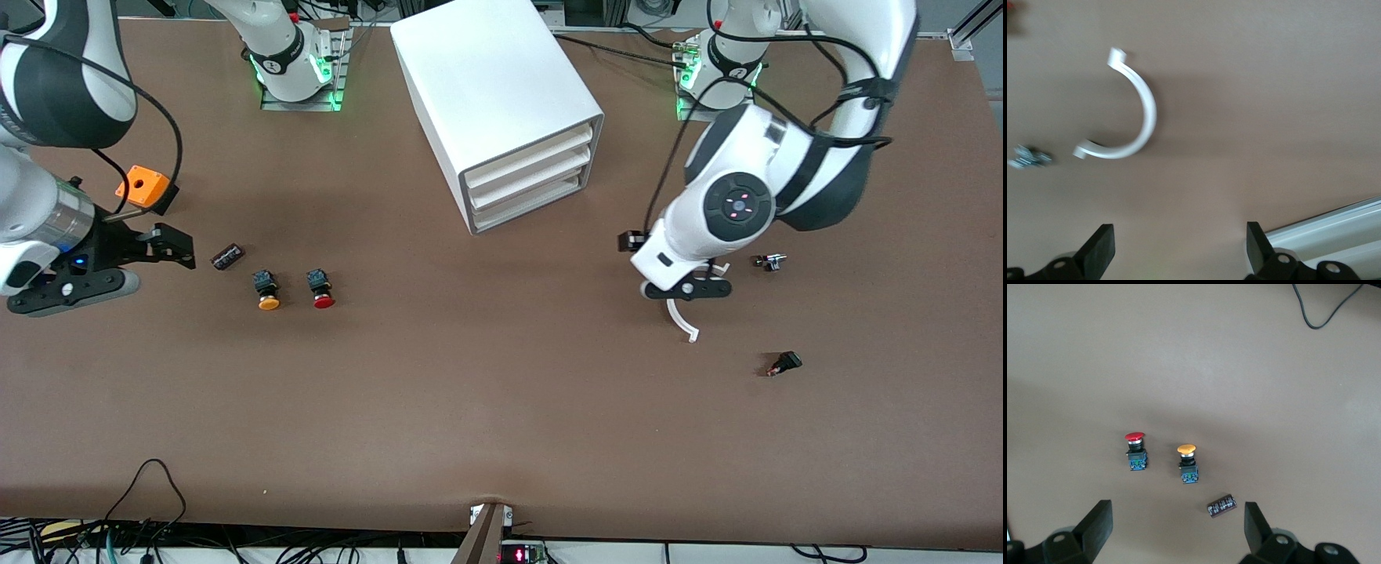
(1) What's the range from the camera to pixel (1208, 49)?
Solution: 0.327 m
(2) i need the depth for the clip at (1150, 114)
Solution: 0.353 m
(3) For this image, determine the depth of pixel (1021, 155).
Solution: 0.400 m
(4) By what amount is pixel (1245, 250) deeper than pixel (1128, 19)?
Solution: 0.153 m
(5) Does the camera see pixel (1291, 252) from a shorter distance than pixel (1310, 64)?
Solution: no
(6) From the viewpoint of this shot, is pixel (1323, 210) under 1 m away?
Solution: yes
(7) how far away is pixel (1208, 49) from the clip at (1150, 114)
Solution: 0.130 m
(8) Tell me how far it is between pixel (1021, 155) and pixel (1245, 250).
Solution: 0.467 m
